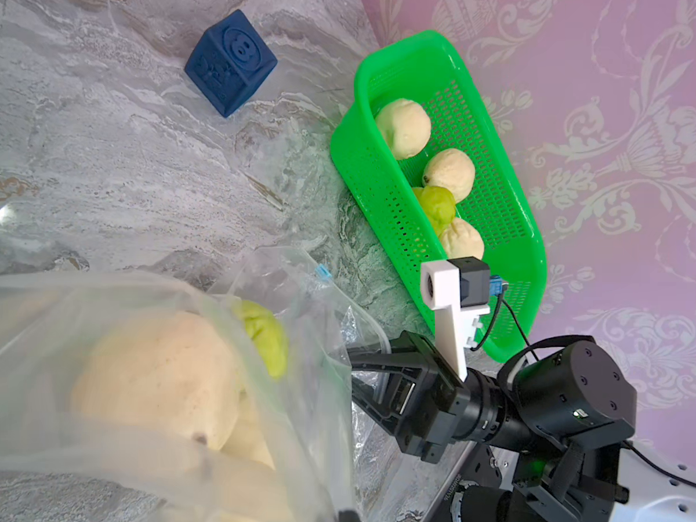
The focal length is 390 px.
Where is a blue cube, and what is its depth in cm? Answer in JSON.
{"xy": [232, 61], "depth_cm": 34.7}
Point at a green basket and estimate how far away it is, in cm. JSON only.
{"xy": [394, 214], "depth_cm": 44.9}
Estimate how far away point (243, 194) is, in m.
0.392
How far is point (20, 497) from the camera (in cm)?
24.5
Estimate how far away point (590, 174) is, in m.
0.554
